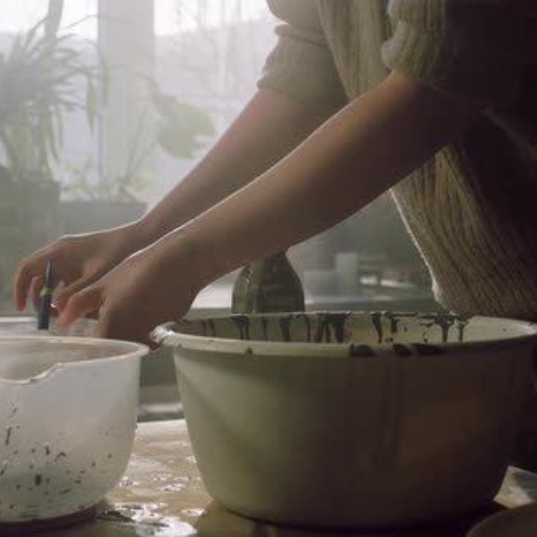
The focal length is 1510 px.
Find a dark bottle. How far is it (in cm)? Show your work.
Pixel: (269, 287)
Edge pixels: (232, 296), (300, 279)
Apparent span = √((300 - 232)² + (296 - 279)²) = 70 px
Physical span ≈ 7.8 cm
Depth = focal length · physical span / apparent span = 1510 · 7.8 / 70 = 168.3 cm
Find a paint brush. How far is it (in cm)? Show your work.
Pixel: (46, 298)
Edge pixels: (42, 329), (49, 259)
Apparent span = √((49 - 42)² + (329 - 259)²) = 70 px
Physical span ≈ 5.4 cm
Depth = focal length · physical span / apparent span = 1510 · 5.4 / 70 = 116.5 cm
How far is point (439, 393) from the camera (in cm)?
95.7
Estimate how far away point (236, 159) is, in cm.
145.9
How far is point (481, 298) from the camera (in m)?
1.40
